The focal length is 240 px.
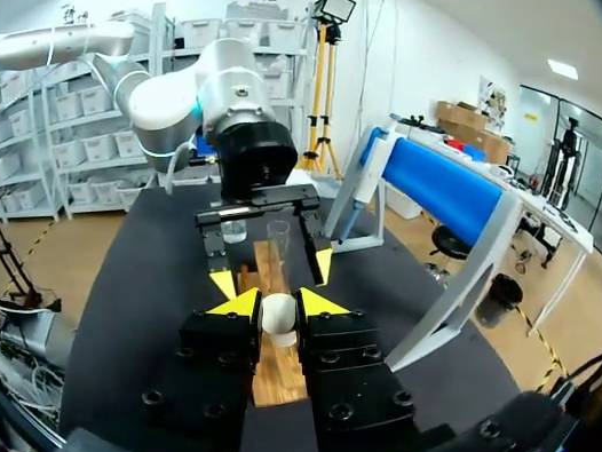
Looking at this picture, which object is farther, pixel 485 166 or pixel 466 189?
pixel 485 166

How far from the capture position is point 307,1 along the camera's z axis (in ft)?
5.265

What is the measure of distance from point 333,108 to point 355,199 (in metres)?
2.318

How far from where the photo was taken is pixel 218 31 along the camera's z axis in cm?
122.8

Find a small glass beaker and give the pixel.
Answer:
(234,231)

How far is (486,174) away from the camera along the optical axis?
1334 mm

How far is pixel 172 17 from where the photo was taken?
133.7cm

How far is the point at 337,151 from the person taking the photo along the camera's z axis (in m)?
2.628

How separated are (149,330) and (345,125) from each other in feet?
8.632

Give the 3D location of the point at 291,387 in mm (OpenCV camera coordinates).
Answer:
(-8, 205, 256)

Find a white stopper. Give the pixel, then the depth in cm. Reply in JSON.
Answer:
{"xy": [278, 314], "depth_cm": 10.3}

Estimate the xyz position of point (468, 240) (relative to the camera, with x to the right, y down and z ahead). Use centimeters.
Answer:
(18.3, 2.1, 21.7)

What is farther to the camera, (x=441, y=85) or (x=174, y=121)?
(x=441, y=85)

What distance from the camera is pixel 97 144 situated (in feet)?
4.494

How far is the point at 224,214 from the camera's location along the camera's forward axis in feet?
0.773

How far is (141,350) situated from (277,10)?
8.462ft

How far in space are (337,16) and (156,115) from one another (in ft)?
5.608

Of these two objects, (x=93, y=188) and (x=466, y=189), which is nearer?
(x=466, y=189)

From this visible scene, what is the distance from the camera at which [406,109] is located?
2601 mm
